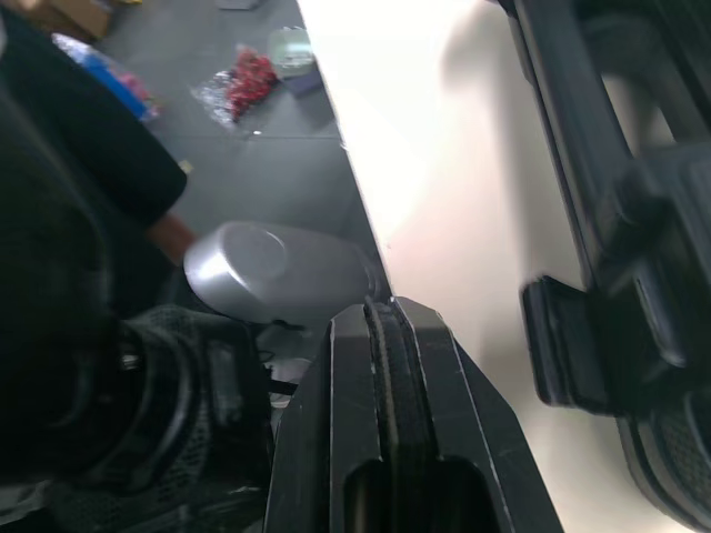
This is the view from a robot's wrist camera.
Query: The point at (576, 219) to the point at (692, 509), how far? Use meters.
Result: I'd say 0.07 meters.
Query: What's the distance to the point at (576, 219) from the camera position? Use meters.
Result: Estimated at 0.12 meters.
Query: What's the depth to the point at (448, 20)? Use meters.
Result: Somewhere near 0.22 meters.
